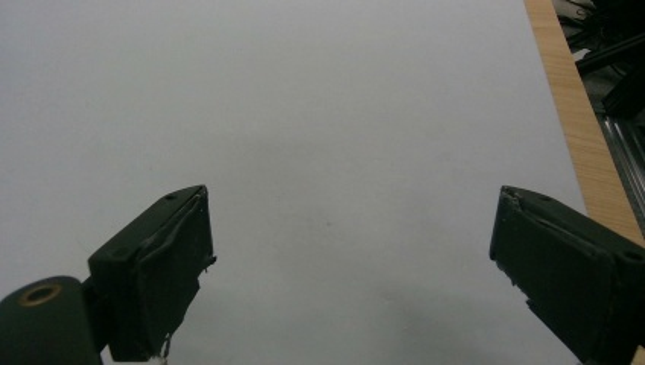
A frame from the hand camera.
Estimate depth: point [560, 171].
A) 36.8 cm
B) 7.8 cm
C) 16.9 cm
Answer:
C)
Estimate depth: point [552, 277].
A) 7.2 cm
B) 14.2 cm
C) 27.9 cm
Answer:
A)
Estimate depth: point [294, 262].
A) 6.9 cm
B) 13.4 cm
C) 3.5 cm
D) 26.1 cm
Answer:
B)
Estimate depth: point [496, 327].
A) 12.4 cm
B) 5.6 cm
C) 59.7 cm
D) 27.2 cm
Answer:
A)
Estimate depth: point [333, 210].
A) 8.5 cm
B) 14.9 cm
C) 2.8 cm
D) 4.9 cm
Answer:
B)
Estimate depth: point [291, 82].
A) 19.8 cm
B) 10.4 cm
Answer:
A)
